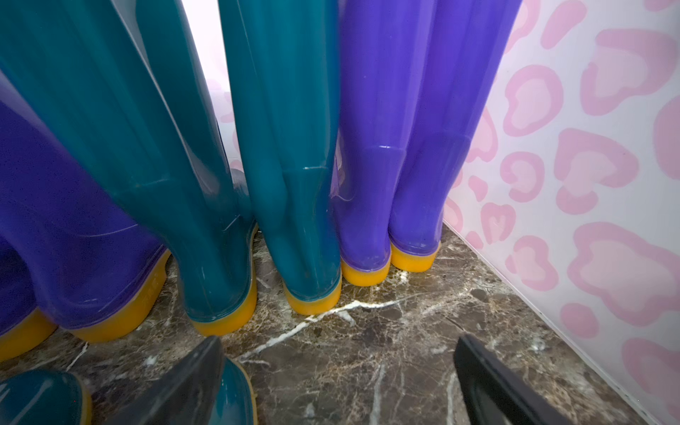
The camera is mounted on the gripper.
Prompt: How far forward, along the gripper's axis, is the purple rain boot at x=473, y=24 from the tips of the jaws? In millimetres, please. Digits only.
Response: 105

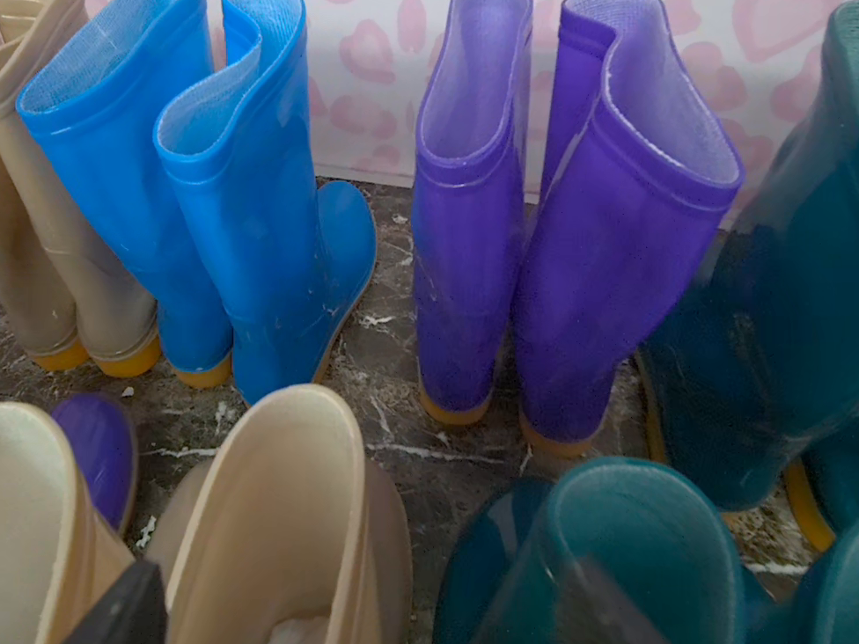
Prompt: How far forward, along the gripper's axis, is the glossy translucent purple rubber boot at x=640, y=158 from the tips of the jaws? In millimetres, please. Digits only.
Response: 178

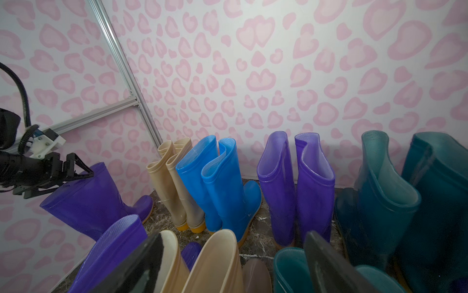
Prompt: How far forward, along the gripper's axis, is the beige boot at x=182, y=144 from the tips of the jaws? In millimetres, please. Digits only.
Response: 397

